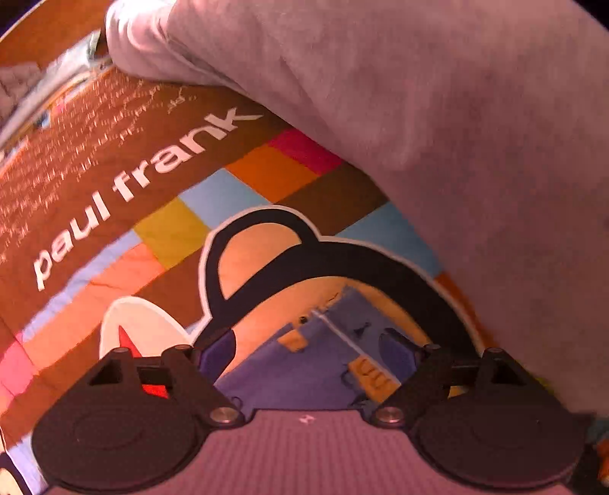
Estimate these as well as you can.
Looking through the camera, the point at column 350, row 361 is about 19.7 centimeters away.
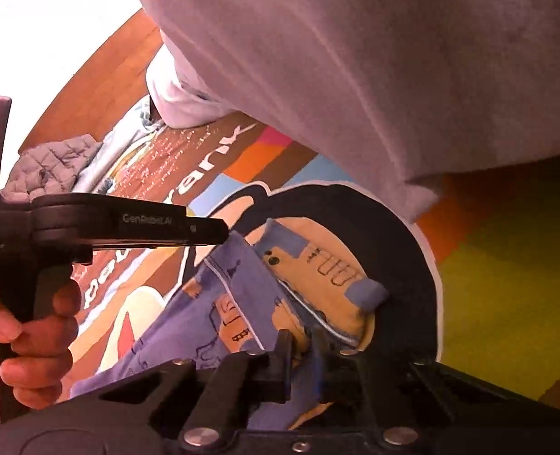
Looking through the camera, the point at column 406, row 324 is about 13.7 centimeters away.
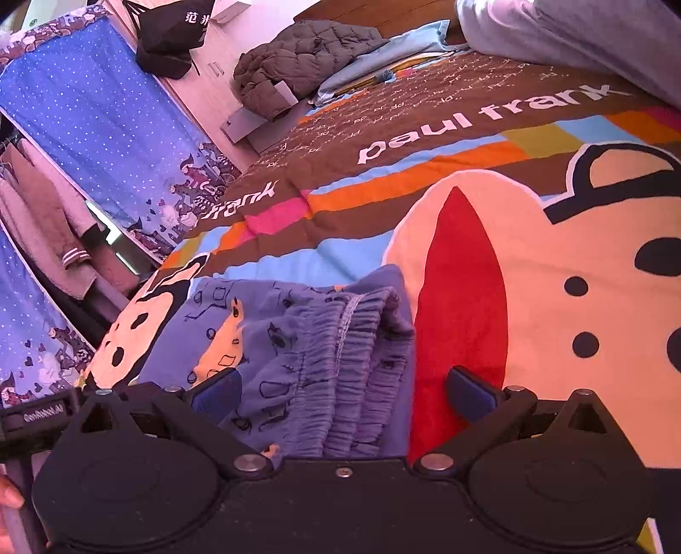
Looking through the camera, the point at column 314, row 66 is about 112.5 centimeters away.
